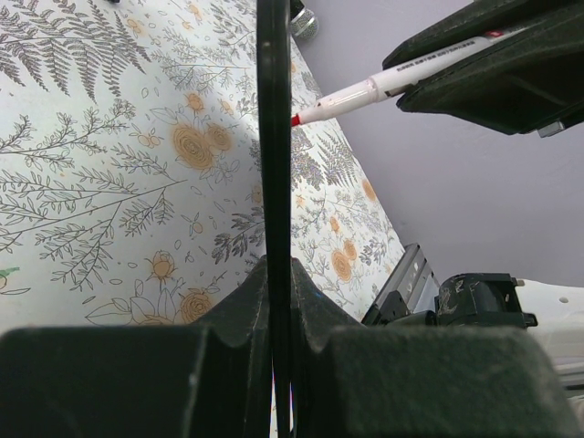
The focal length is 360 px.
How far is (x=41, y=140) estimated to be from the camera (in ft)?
0.687

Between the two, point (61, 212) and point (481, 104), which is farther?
point (61, 212)

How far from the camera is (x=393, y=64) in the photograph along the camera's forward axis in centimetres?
13.2

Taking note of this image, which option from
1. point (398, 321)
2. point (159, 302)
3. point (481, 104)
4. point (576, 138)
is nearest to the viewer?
point (481, 104)

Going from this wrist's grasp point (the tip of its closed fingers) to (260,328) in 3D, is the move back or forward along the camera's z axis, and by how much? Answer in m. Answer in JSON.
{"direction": "back", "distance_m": 0.067}

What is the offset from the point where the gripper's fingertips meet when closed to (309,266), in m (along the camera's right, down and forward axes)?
(0.027, 0.028, 0.224)

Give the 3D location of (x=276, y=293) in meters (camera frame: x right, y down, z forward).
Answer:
(-0.002, 0.018, 0.089)

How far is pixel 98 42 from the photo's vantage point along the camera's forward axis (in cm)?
27.4

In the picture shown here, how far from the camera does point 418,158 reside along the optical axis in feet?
2.053

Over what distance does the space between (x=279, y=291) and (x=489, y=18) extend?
12.1 centimetres

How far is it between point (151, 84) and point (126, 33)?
0.163 ft

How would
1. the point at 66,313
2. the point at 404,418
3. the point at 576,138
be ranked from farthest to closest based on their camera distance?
the point at 576,138, the point at 66,313, the point at 404,418

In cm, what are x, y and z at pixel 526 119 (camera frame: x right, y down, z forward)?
(11.1, -4.7, 16.2)

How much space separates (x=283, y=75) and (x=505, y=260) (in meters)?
0.675

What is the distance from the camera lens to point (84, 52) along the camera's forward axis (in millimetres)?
260

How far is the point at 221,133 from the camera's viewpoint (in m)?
0.349

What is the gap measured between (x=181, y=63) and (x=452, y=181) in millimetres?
477

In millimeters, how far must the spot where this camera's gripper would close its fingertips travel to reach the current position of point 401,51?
93

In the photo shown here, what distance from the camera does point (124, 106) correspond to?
0.880 ft

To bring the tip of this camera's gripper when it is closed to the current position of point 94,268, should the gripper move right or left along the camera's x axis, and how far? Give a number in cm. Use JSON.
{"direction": "left", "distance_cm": 10.7}

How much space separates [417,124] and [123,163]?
514 millimetres

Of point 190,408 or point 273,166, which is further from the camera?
point 273,166

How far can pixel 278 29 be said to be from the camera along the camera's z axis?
2.37 inches

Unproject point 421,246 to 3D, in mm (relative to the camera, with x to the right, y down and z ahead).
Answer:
(256, 46, 670)

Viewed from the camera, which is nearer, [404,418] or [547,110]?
[404,418]

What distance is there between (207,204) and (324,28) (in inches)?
19.89

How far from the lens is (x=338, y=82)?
0.657 m
